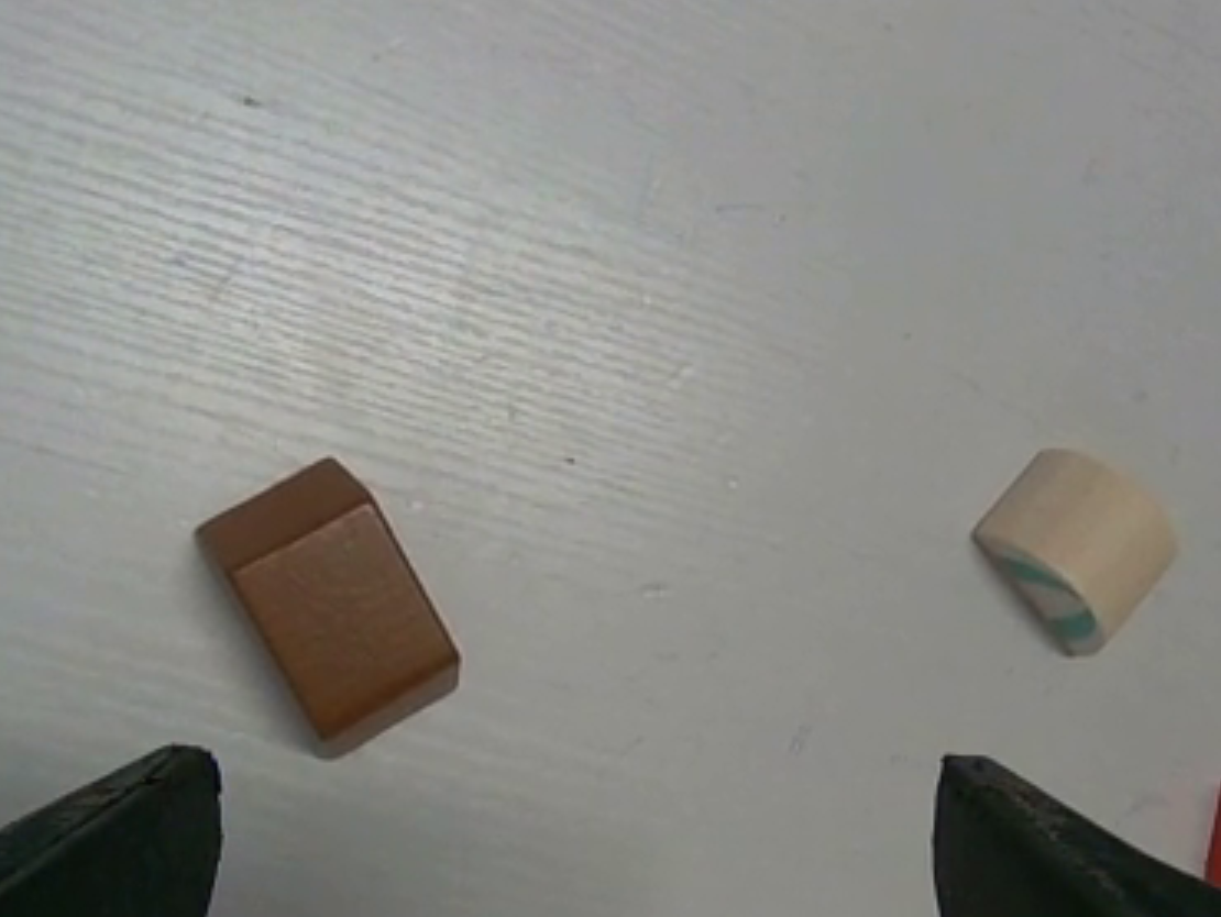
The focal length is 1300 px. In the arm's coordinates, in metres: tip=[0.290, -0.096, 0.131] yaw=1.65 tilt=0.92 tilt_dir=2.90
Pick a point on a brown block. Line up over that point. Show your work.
Brown block: at (321, 575)
Where the gripper would land: (393, 711)
Offset right in the picture ≈ -0.013 m
Offset up in the picture ≈ 0.025 m
Picture right, in the arm's axes = (cos(yaw), sin(yaw)) = (cos(1.65), sin(1.65)) = (-0.079, 0.997)
Picture up, in the arm's axes = (-sin(yaw), cos(yaw)) = (-0.997, -0.079)
Move = offset right × picture right + offset up × picture up = -0.013 × (-0.079, 0.997) + 0.025 × (-0.997, -0.079) = (-0.024, -0.015) m
New position = tip + move = (0.290, -0.096) + (-0.024, -0.015) = (0.266, -0.111) m
Distance to move = √((-0.024)² + (-0.015)²) = 0.028 m
Lined up already (within 0.02 m)? 0.028 ≥ 0.02, so no
